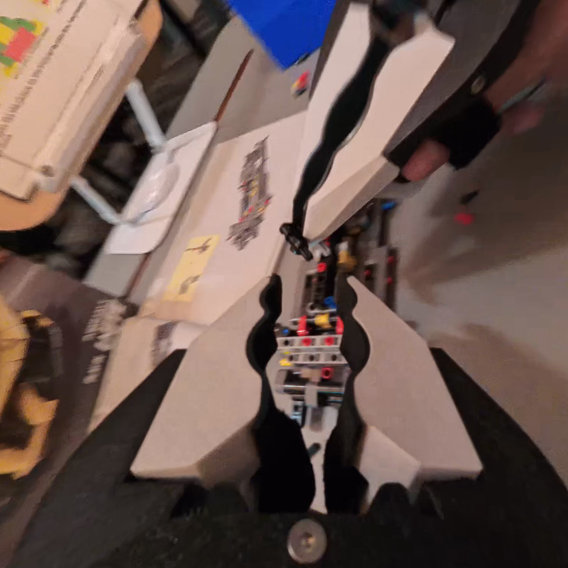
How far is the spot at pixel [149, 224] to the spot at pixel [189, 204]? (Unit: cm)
8.3 centimetres
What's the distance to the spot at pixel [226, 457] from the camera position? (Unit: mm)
64 millimetres
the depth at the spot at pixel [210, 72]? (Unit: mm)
652 millimetres
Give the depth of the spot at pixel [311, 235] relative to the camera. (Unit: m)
0.171 metres
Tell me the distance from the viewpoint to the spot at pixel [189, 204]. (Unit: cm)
46.5 centimetres
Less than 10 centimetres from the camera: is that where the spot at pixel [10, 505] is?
No
